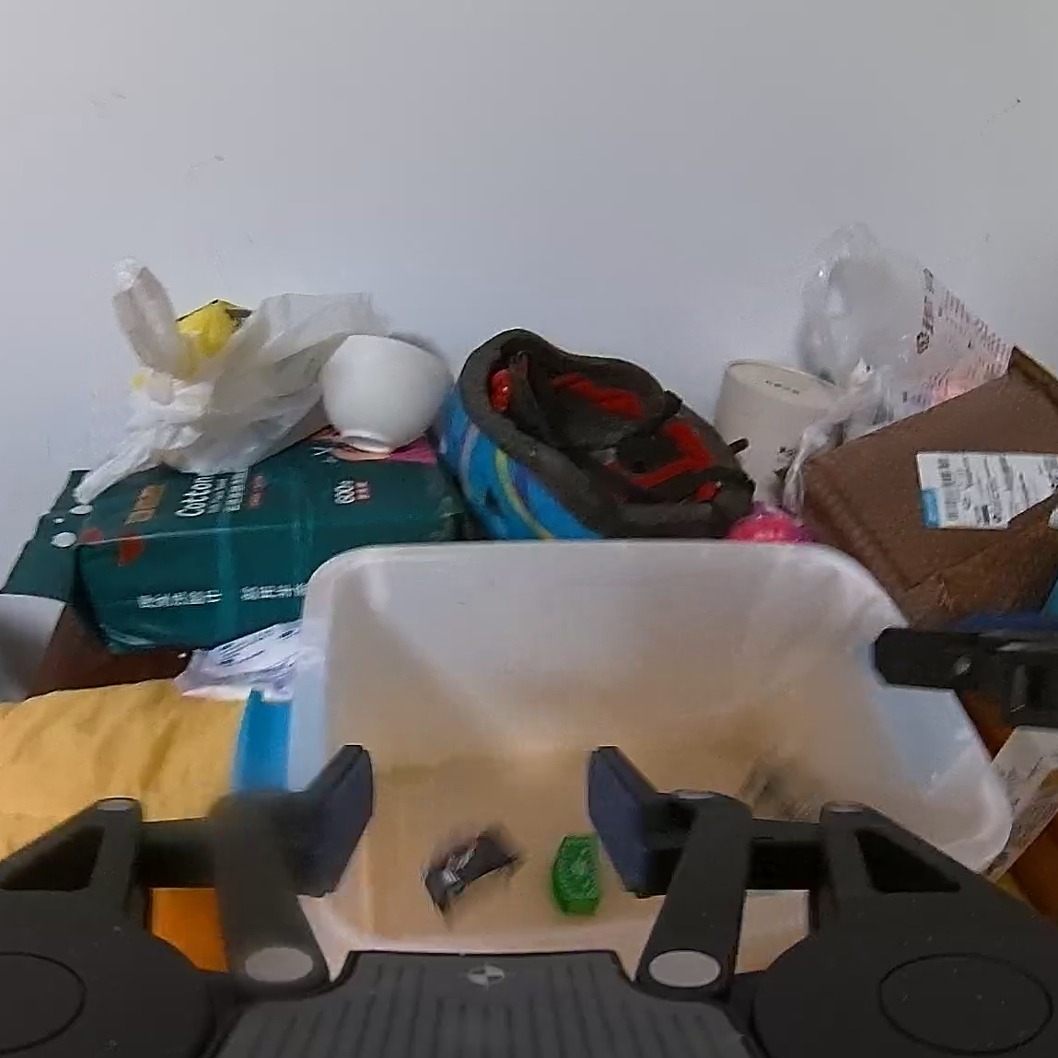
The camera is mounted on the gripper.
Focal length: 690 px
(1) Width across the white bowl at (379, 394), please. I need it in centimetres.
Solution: Somewhere near 9.1cm.
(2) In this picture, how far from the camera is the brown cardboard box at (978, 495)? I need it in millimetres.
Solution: About 390mm from the camera.
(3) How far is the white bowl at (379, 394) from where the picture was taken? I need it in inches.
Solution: I'd estimate 18.2in.
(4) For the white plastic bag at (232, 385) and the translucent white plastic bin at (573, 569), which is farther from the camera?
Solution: Looks like the white plastic bag.
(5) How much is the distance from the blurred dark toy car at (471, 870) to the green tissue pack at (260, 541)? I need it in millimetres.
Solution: It's about 241mm.
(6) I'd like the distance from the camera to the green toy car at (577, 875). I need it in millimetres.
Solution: Around 319mm.
